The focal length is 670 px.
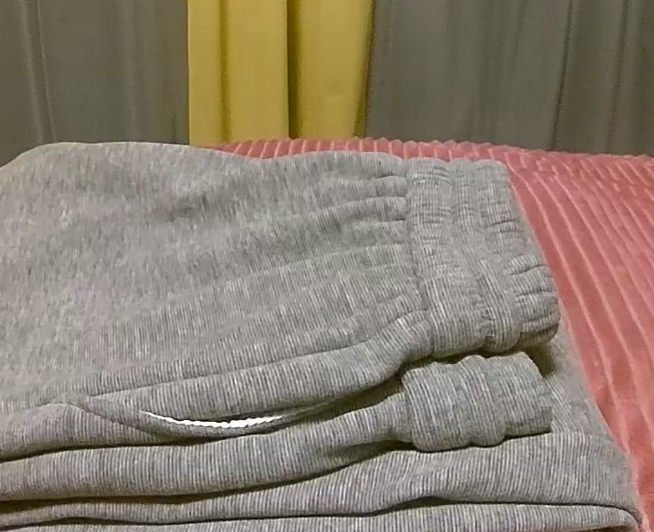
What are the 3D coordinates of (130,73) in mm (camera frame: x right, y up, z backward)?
(-361, 365, -1184)

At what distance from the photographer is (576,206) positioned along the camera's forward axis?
18.15 inches

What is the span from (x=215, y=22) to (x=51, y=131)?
1.202 feet

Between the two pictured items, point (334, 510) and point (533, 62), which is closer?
point (334, 510)

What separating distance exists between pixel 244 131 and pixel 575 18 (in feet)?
2.161

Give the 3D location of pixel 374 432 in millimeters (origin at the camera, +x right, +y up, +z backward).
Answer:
(15, -53, -213)

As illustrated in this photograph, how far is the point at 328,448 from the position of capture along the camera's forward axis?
0.209m

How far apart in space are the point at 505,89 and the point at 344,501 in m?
1.161

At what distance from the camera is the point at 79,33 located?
3.754 ft

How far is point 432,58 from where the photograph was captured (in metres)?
1.209

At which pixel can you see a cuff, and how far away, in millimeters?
(464, 406), 213 millimeters

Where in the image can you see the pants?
(202, 335)

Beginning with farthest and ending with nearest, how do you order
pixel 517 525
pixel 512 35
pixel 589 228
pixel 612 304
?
pixel 512 35, pixel 589 228, pixel 612 304, pixel 517 525

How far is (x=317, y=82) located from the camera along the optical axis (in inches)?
47.79

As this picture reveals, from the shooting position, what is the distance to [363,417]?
216 mm

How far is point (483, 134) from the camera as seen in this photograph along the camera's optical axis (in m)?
1.270

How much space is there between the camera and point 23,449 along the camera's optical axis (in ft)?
0.663

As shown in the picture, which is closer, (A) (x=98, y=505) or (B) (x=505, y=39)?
(A) (x=98, y=505)

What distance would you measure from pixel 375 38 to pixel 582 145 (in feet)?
1.510

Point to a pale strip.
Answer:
(200, 424)

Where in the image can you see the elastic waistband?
(478,262)
